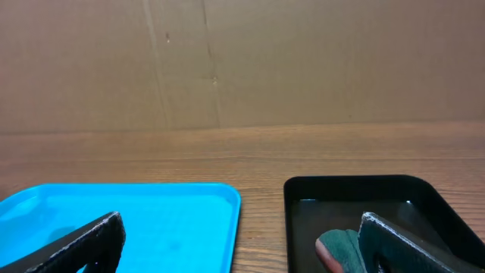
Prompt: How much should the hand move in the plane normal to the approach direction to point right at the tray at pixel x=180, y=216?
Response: The sideways and vertical offset from the gripper's axis to the tray at pixel x=180, y=216 is 0.089 meters to the left and 0.188 meters down.

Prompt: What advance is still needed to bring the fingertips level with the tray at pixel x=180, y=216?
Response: That'd be 0.208 meters.

